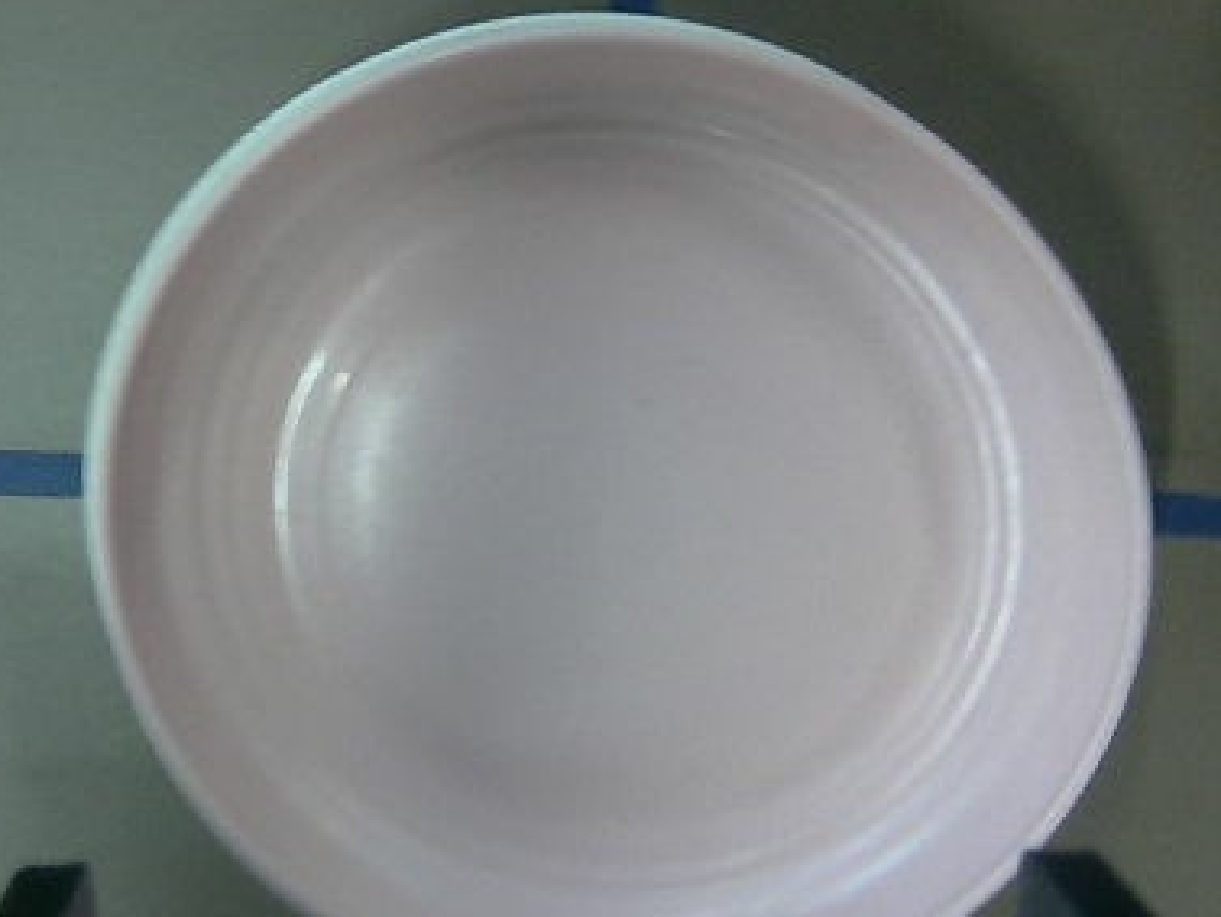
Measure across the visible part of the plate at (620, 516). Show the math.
Real size ≈ 20.5 cm
Edge pixels: (89, 516), (1148, 516)
Apparent size = 1148 - 89 = 1059 px
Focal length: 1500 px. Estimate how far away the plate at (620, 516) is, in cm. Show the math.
Distance = focal length × real size / apparent size = 1500 × 20.5 / 1059 = 29.0 cm
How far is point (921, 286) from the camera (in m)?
0.294
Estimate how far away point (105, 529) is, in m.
0.306
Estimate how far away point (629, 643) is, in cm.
32.6
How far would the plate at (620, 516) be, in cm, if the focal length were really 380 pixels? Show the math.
Distance = focal length × real size / apparent size = 380 × 20.5 / 1059 = 7.4 cm
